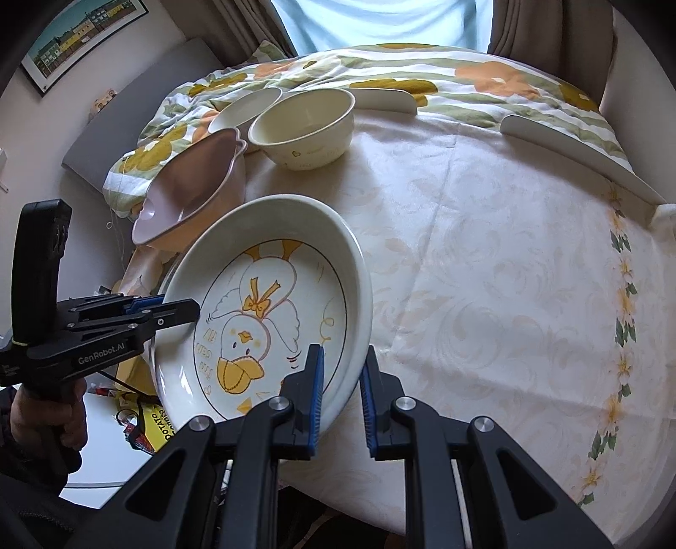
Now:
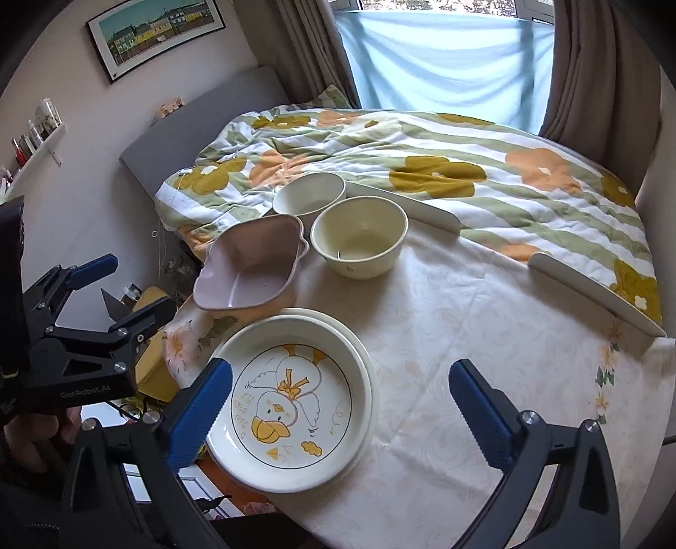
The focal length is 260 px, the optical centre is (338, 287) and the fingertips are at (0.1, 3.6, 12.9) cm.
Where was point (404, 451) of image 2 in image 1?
[412, 354]
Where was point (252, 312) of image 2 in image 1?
[195, 228]
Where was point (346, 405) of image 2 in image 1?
[337, 305]
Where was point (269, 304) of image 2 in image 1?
[209, 209]
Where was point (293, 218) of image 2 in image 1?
[229, 129]
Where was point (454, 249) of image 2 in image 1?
[414, 126]
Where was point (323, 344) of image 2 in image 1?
[292, 228]
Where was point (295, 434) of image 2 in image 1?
[271, 371]
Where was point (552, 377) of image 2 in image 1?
[566, 240]
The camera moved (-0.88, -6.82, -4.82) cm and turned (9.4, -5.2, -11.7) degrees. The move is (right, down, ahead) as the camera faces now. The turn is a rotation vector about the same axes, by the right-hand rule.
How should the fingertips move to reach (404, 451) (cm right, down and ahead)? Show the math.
Same point in image 1: (412, 354)
Lens distortion: too large to triangulate
Depth ≈ 19.7 cm
Right of the camera ≈ 5.9 cm
Down from the camera ≈ 14.8 cm
From the fingertips = (right, down, depth) - fingertips = (5.9, 14.8, 19.7) - (0.1, 3.6, 12.9) = (5.8, 11.2, 6.8) cm
Between the fingers? no
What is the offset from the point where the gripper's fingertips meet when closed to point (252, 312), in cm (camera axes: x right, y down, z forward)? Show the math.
Same point in image 1: (195, 228)
Lens distortion: too large to triangulate
Depth ≈ 26.5 cm
Right of the camera ≈ -9.2 cm
Down from the camera ≈ 2.6 cm
From the fingertips = (right, down, depth) - fingertips = (-9.2, 2.6, 26.5) - (0.1, 3.6, 12.9) = (-9.3, -1.0, 13.6) cm
Between the fingers? no
